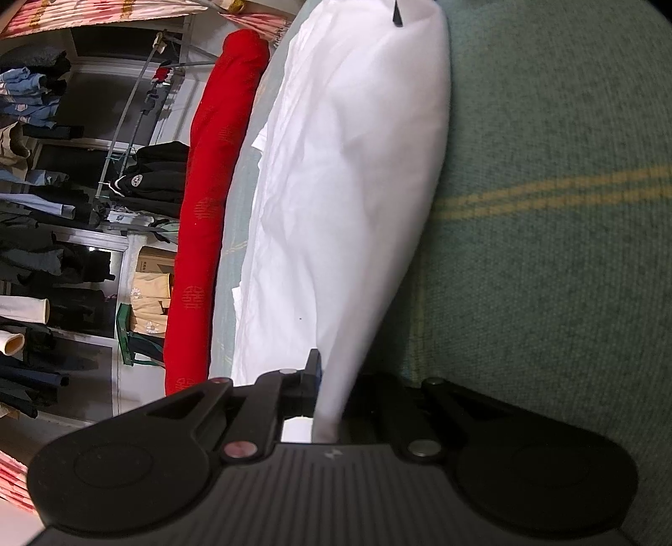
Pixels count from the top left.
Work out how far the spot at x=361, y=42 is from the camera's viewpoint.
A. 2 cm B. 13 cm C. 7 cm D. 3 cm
B. 13 cm
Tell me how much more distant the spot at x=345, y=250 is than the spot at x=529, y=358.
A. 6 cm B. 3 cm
A. 6 cm
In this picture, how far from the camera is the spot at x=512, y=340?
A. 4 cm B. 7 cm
B. 7 cm
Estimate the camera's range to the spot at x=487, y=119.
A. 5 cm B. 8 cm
B. 8 cm
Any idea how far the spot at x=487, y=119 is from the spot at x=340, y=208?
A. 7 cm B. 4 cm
A. 7 cm
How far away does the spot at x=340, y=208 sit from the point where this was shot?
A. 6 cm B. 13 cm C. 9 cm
B. 13 cm
